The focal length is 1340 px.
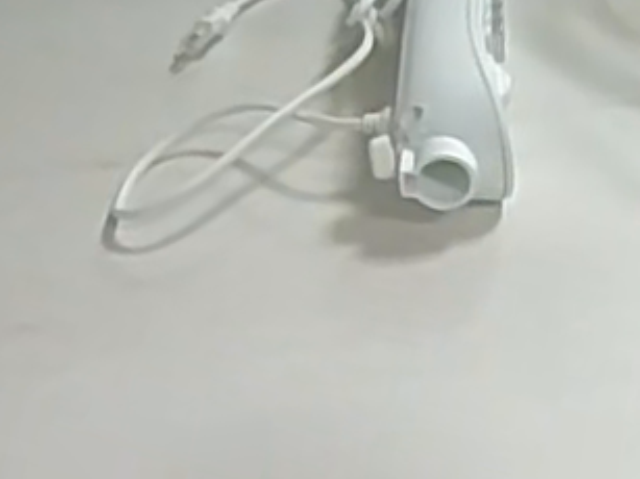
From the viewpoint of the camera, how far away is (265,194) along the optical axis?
725 millimetres

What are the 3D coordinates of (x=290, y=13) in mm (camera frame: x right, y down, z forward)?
(-20, -155, 913)

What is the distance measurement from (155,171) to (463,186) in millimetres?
184

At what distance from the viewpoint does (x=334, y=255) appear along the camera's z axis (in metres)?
0.670

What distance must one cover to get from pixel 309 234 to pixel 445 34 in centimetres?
12.5

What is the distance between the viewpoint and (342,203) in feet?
2.313

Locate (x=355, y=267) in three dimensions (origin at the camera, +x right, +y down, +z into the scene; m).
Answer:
(0.018, 0.014, 0.659)

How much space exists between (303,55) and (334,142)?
16.5 cm

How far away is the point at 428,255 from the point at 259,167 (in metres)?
0.126

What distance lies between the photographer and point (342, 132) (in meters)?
0.769

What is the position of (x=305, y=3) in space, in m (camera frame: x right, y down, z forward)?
(-0.010, -0.164, 0.921)

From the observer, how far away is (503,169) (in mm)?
648

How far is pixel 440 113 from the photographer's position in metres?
0.648

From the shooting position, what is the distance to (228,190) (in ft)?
2.376

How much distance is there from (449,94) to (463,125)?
0.019m

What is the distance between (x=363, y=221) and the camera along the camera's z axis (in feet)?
2.247

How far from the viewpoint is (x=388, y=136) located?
663 mm
